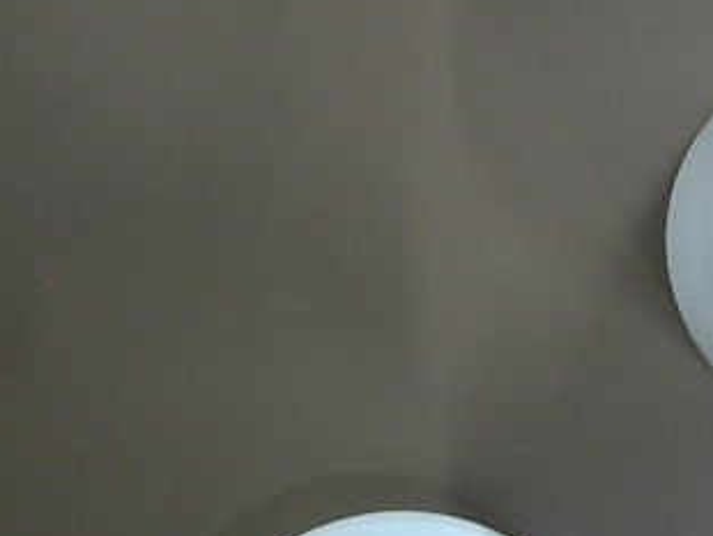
Checking: how far is point (1, 208) from point (221, 465) in inches? A rough figure will do. Don't use digits.
Three inches.
depth from camera for point (353, 355)
Report lengths in inches. A rough figure will do. Don't use digits.
Eleven inches.
Point (396, 244) is how far from the camera in inches? A rough figure will do. Don't use digits.
Eleven inches.
Estimate the distance between the camera and point (327, 403). Report lengths in inches. A rough figure will do. Don't use digits.
Eleven inches.
